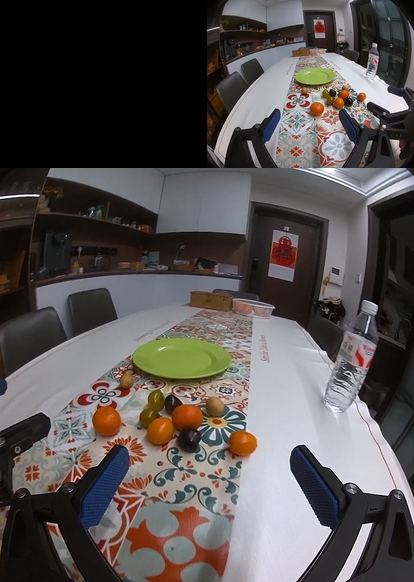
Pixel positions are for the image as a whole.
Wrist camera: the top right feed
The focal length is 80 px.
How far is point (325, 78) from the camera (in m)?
0.406
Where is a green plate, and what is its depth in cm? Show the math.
Pixel: (315, 76)
Opposite edges: (294, 76), (335, 76)
Size in pixels = 335 - 294 = 41 px
Real size ≈ 21.5 cm
Distance = focal length × real size / size in pixels = 80 × 21.5 / 41 = 42.0 cm
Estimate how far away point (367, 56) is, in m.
1.722
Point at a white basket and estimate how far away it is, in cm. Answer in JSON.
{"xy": [317, 51], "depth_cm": 106.4}
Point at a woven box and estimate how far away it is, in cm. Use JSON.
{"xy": [300, 52], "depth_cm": 108.6}
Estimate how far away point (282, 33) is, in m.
1.831
